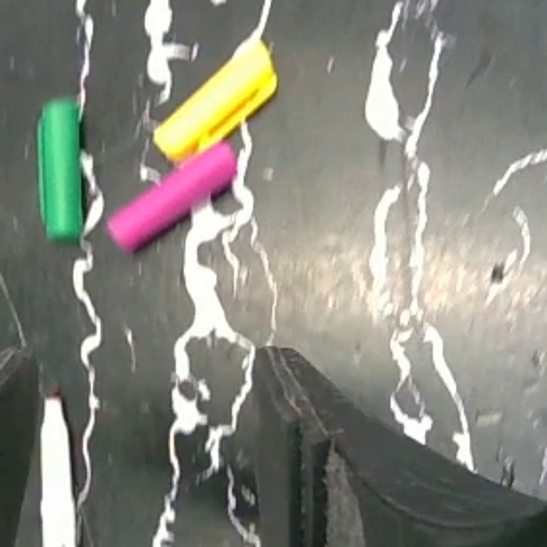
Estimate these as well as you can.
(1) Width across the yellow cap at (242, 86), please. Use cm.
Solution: 1.6
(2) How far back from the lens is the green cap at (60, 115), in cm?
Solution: 23.2
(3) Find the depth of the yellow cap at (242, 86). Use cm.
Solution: 22.1
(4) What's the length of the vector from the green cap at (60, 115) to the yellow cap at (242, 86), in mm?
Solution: 56
